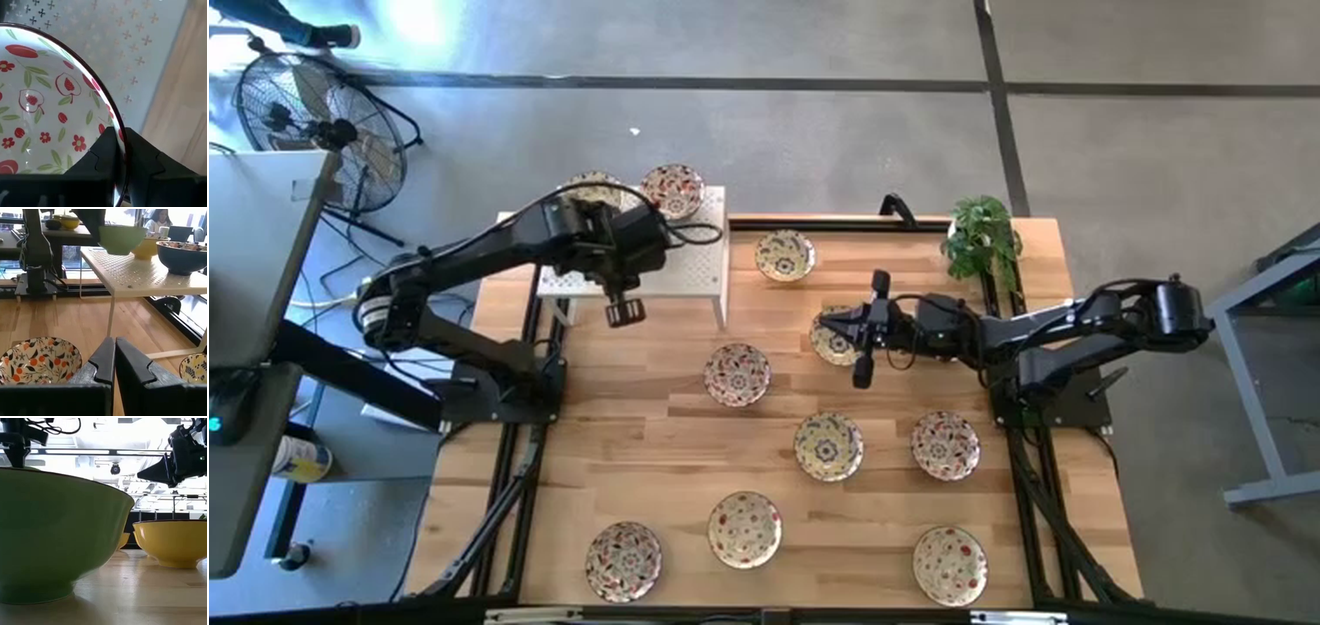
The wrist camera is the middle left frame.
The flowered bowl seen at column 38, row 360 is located 0.251 m from the end effector's fingertips.
